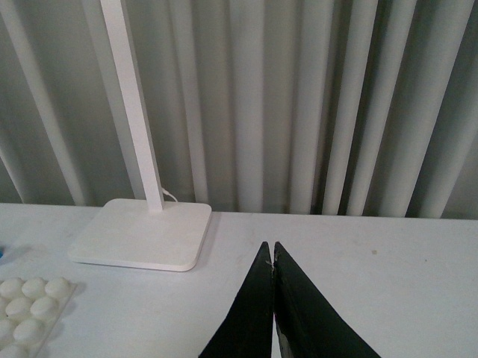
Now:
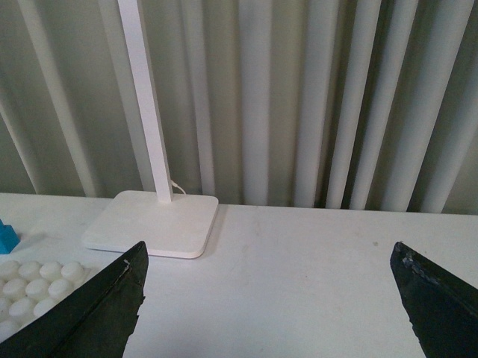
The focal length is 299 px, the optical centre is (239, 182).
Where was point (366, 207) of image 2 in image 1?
[364, 213]
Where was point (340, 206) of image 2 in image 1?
[337, 212]
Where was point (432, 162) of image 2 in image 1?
[432, 166]
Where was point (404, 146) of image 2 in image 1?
[403, 149]
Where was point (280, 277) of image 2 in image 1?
hidden
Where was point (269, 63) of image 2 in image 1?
[261, 64]
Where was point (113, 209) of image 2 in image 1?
[102, 219]
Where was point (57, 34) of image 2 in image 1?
[38, 36]
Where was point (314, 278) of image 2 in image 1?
hidden
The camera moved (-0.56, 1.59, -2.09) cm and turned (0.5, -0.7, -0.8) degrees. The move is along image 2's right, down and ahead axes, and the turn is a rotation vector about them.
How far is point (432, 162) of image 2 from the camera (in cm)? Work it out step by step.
Match in image 1: (432, 166)
Lens distortion: small
Corrected for the turn = (432, 166) rotated by (-0.5, 0.7, 0.8) degrees = (437, 171)
Parallax in y = 171 - 162 = 9 px, too small to triangulate
Estimated depth ≈ 52.7 cm
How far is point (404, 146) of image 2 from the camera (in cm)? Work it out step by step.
Match in image 1: (403, 149)
Lens distortion: small
Corrected for the turn = (403, 149) rotated by (-0.5, 0.7, 0.8) degrees = (408, 154)
Parallax in y = 154 - 146 = 8 px, too small to triangulate
Estimated depth ≈ 50.8 cm
